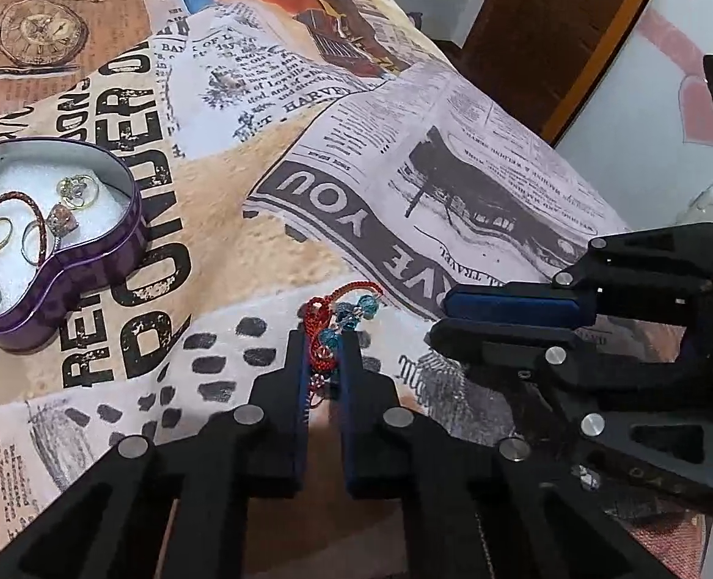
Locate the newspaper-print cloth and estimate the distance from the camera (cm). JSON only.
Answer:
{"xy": [216, 196], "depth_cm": 17.2}

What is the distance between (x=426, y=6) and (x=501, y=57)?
485 mm

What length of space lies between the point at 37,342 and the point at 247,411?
11.5 cm

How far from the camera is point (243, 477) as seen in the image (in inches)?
2.67

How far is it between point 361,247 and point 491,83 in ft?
6.849

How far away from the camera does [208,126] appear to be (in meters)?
0.194

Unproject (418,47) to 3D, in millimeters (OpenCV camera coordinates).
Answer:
(92, -325, 430)

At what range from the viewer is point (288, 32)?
31.2 centimetres

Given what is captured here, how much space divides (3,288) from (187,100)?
161 millimetres

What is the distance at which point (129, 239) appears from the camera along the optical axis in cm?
14.0

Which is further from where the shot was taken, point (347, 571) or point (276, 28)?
point (276, 28)

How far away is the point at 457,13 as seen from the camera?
1.656 meters

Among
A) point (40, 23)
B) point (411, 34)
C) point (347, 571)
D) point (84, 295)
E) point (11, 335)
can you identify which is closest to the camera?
point (347, 571)

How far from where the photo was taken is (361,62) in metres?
0.312

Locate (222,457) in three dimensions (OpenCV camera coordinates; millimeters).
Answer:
(-26, 35, 67)

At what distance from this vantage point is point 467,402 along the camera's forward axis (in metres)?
0.123

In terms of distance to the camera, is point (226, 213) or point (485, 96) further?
point (485, 96)

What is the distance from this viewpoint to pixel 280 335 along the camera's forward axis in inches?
4.59
